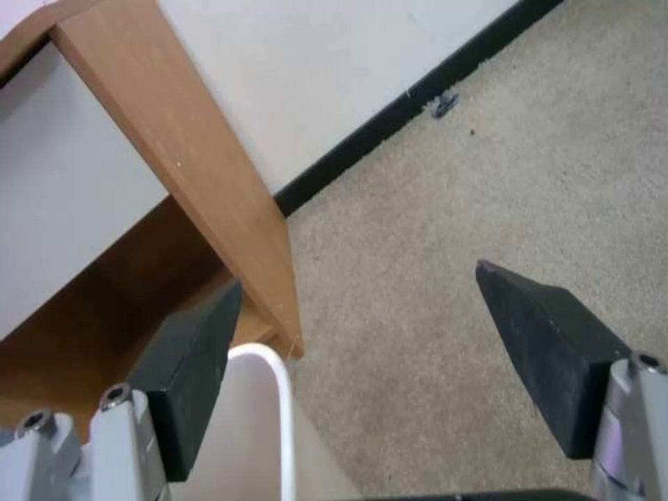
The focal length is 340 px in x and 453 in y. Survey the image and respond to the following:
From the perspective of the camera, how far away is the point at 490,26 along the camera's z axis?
2.485 feet

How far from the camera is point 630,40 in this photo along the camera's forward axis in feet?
2.043

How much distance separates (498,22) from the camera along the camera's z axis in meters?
0.757

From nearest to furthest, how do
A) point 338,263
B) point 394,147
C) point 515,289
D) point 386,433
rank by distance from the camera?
point 515,289 < point 386,433 < point 338,263 < point 394,147

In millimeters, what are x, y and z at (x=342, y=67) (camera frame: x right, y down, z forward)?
(16, -296, 723)

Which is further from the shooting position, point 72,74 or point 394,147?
point 394,147

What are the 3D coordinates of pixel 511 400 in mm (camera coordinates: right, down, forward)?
(203, 128, 389)

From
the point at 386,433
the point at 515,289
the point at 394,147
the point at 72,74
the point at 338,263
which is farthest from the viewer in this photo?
the point at 394,147

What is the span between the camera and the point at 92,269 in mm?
748

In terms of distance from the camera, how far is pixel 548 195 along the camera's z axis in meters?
0.526

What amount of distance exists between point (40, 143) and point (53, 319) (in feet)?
1.242

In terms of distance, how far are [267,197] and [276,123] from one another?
12.3 centimetres

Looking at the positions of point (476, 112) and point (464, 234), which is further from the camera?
point (476, 112)

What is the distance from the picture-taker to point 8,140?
34.2 centimetres

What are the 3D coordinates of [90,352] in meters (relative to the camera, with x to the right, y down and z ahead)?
(-0.484, 0.149, 0.662)

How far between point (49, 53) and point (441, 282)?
0.515 m

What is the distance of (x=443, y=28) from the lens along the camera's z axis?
2.425ft

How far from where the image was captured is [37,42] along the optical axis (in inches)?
12.16

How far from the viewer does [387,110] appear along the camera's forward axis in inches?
30.80

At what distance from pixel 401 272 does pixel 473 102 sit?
36.9 cm

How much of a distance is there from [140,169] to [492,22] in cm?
75.5

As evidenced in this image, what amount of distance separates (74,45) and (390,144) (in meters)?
0.604

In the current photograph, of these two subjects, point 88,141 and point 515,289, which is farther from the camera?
point 88,141
